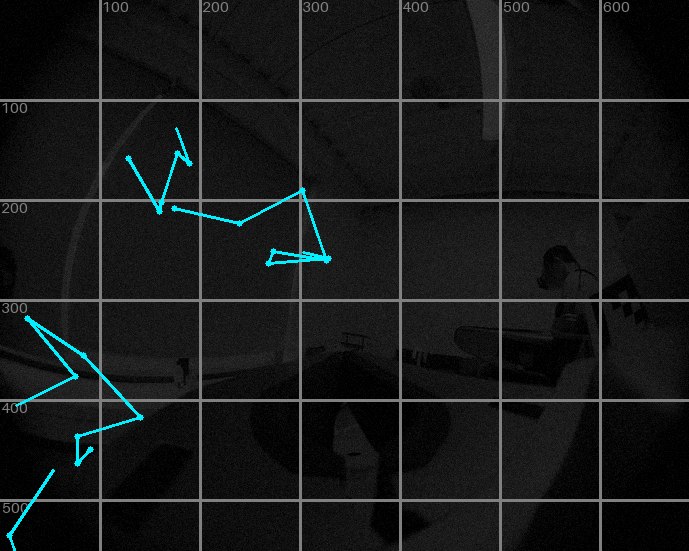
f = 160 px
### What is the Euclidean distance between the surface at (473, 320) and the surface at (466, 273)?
The distance is about 0.65 metres.

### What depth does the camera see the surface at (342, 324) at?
That's 2.32 metres.

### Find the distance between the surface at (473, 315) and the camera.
1.85 metres, roughly.

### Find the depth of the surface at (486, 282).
The surface at (486, 282) sits about 1.83 metres away.

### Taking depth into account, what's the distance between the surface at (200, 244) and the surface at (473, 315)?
Around 3.08 metres, point to point.

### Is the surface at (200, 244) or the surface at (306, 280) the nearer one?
The surface at (200, 244) sits closer.

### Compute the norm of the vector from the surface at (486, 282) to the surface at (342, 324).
They're about 2.12 metres apart.

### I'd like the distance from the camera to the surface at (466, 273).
Close to 1.99 metres.

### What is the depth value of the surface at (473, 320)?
1.83 metres.

